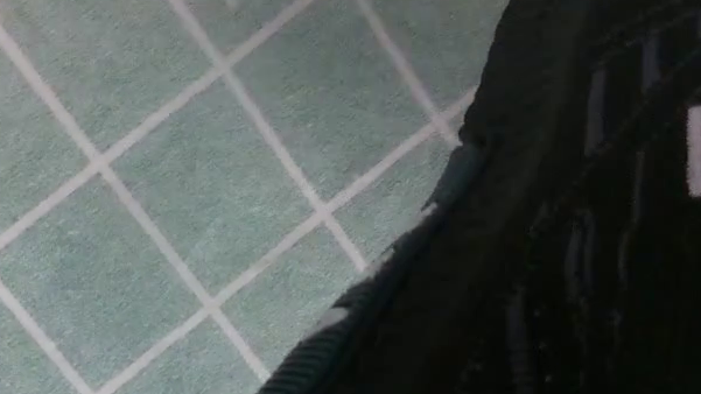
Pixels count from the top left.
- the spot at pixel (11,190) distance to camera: 9.3 in
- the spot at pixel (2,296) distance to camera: 9.4 in
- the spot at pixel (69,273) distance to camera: 9.6 in
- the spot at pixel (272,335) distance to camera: 10.3 in
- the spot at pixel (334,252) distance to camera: 10.4 in
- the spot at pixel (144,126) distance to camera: 9.7 in
